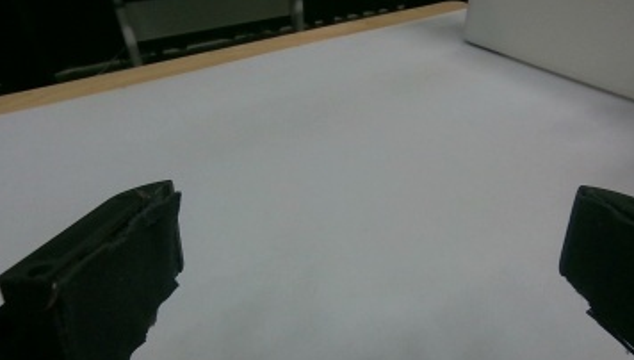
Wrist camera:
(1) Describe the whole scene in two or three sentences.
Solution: Two dark gripper fingers are spread apart over a plain white surface with a light wood-coloured edge. Part of a pale, boxy object stands at the upper right. The background beyond the edge is dark, with a greyish panel or frame partly visible.
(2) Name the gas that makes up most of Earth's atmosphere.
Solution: Nitrogen makes up most of Earth's atmosphere.
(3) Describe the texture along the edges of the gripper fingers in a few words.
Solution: Rough, ragged and torn-looking
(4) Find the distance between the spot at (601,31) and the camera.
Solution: 0.345 m
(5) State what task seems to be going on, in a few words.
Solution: None clear; open gripper over empty surface
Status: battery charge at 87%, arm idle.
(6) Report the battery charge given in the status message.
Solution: The battery charge is at 87%.
